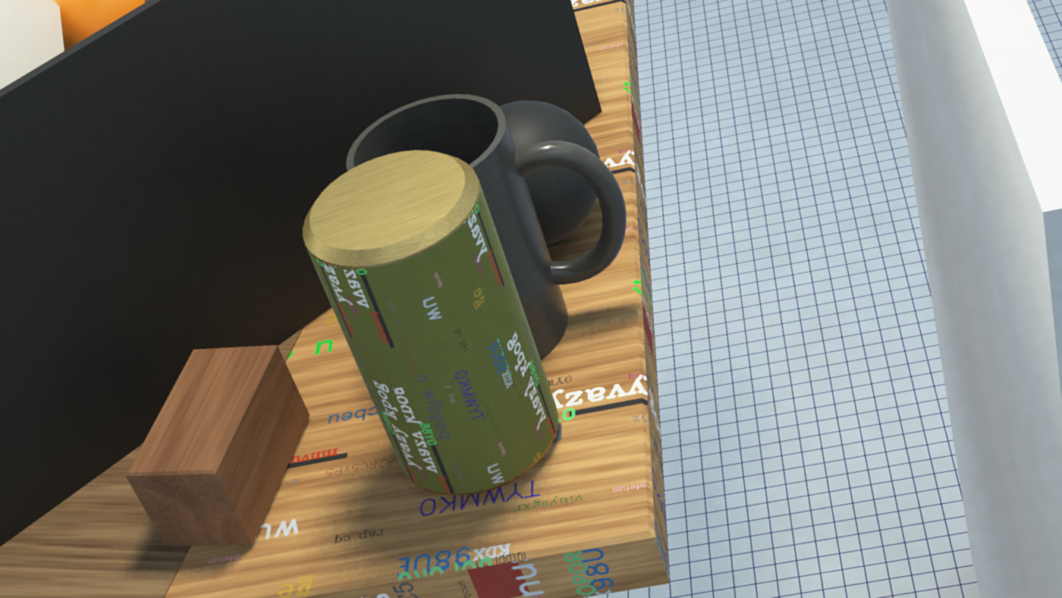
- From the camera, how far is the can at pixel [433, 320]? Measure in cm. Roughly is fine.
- Measured from the camera, the can at pixel [433, 320] is 61 cm away.
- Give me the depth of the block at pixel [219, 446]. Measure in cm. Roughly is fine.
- The block at pixel [219, 446] has a depth from the camera of 66 cm.
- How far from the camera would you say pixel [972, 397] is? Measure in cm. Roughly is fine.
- Pixel [972, 397] lies at roughly 100 cm from the camera.
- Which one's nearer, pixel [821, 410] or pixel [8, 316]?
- Between pixel [821, 410] and pixel [8, 316], the one more in the foreground is pixel [8, 316].
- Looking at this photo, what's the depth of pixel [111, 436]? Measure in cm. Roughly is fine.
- Pixel [111, 436] lies at roughly 73 cm from the camera.
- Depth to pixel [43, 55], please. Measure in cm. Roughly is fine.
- Looking through the camera, pixel [43, 55] is about 73 cm away.
